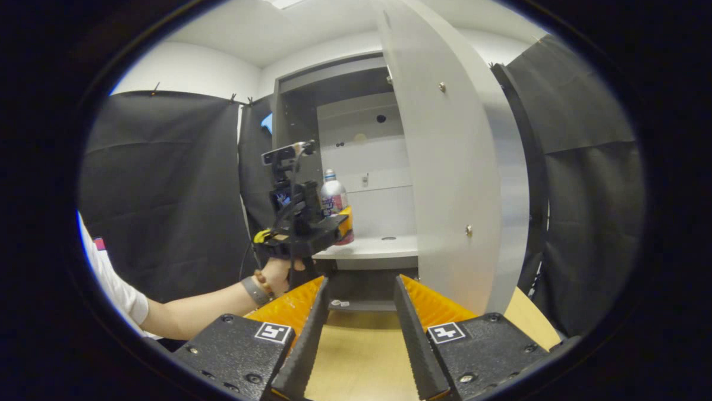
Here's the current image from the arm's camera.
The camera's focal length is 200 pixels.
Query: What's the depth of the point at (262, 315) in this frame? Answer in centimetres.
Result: Approximately 7.6 centimeters
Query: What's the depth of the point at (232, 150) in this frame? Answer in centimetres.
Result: Approximately 88.6 centimeters
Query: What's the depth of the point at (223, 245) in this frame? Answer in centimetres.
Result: Approximately 77.5 centimeters
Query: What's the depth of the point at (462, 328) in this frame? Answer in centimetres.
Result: Approximately 5.4 centimeters
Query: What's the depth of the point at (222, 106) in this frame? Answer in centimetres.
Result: Approximately 78.6 centimeters
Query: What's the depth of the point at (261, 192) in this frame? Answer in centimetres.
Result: Approximately 100.1 centimeters
